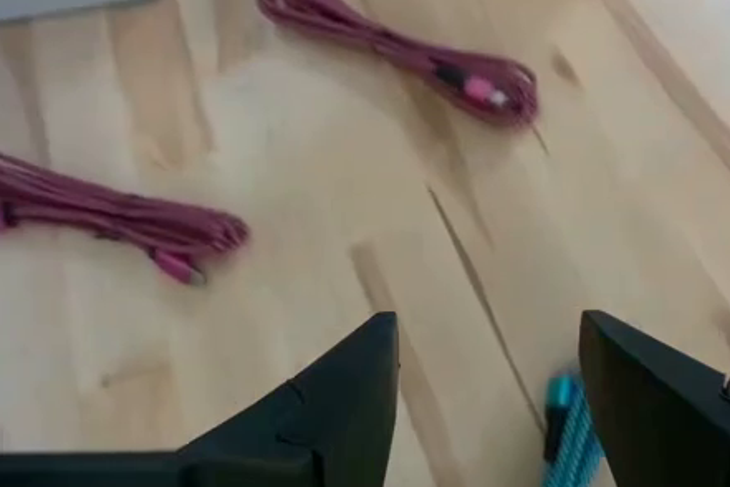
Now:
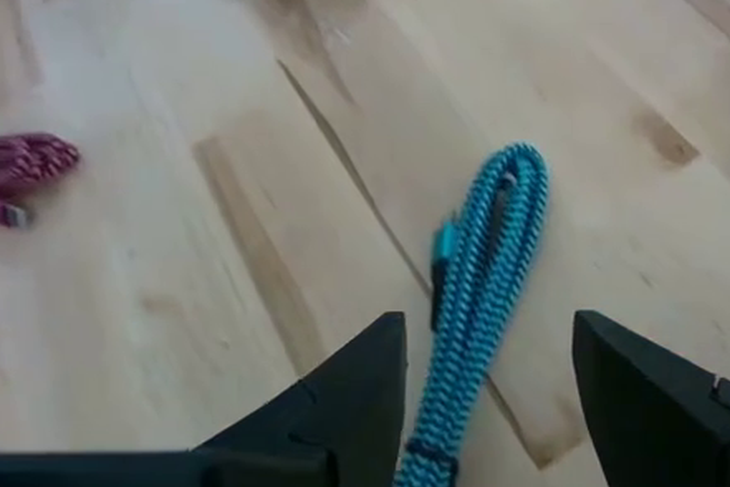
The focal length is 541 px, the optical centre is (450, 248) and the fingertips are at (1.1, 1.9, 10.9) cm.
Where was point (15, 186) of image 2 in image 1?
[197, 252]
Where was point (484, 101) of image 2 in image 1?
[597, 266]
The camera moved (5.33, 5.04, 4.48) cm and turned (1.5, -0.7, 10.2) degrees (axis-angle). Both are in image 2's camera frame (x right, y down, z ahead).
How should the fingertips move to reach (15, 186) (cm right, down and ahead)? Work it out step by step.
Same point in image 1: (197, 252)
Lens distortion: small
Corrected for the turn = (197, 252) rotated by (-1.5, 0.7, -10.2) degrees = (211, 310)
Parallax in x = 211 - 15 = 196 px
Pixels from centre = 211 - 450 = -239 px
Depth = (focal length × move right - pixels from centre × move ahead) / parallax = (541 × 5.33 - (-239) × 4.48) / 196 = (2883.53 - (-1070.72)) / 196 = 3954.25 / 196 = 20.2 cm
Right of the camera ≈ -16.5 cm
Down from the camera ≈ -2.4 cm
From the fingertips = (right, down, depth) - fingertips = (-16.5, -2.4, 20.2) - (1.1, 1.9, 10.9) = (-17.6, -4.3, 9.3) cm
Would the fingertips close on that exact spot? no
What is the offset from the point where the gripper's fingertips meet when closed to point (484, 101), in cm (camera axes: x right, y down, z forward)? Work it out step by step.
Same point in image 1: (597, 266)
Lens distortion: small
Corrected for the turn = (597, 266) rotated by (-1.5, 0.7, -10.2) degrees = (606, 253)
Parallax in y = 253 - 101 = 152 px
Pixels from centre = 253 - 248 = 5 px
Depth = (focal length × move down - pixels from centre × move ahead) / parallax = (541 × 5.04 - 5 × 4.48) / 152 = (2726.64 - 22.4) / 152 = 2704.24 / 152 = 17.8 cm
Right of the camera = (x - centre x) × depth / focal length = (484 - 450) × 17.8 / 541 = 1.1 cm
Down from the camera = (y - centre y) × depth / focal length = (101 - 248) × 17.8 / 541 = -4.8 cm
From the fingertips = (right, down, depth) - fingertips = (1.1, -4.8, 17.8) - (1.1, 1.9, 10.9) = (0.0, -6.7, 6.9) cm
Would the fingertips close on that exact spot? no
